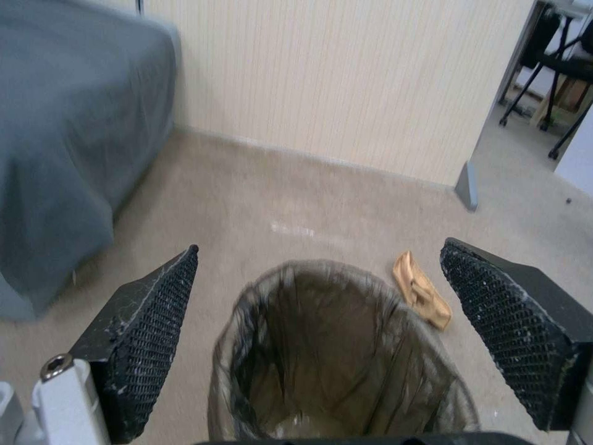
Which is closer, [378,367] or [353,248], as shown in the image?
[378,367]

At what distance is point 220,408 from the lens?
24.3cm

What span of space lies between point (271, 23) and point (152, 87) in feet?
1.431

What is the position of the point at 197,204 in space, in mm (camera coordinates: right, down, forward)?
(-272, -47, 847)

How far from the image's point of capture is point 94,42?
0.671 m

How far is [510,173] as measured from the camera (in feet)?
5.367

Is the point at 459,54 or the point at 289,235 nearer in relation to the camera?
the point at 289,235

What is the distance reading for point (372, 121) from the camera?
3.807 feet

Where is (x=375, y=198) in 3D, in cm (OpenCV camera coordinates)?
(28.8, -7.7, 109.0)

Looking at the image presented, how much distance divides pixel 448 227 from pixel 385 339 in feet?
2.696

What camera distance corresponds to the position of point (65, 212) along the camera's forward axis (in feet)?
1.472

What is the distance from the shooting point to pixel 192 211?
2.705 feet

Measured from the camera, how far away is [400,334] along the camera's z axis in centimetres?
36.4

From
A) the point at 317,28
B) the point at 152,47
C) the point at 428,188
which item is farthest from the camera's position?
the point at 428,188

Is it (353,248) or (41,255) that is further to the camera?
(353,248)

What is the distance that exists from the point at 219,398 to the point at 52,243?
0.370 m

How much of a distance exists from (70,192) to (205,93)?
2.388 feet

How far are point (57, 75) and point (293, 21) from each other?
0.698m

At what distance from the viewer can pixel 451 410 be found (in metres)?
0.297

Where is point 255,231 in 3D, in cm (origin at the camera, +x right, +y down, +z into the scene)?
(-10.7, 0.9, 82.3)

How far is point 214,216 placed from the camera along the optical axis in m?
0.829

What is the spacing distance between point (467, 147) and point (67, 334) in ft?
4.434

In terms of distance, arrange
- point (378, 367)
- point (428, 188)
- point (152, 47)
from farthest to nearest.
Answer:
point (428, 188)
point (152, 47)
point (378, 367)
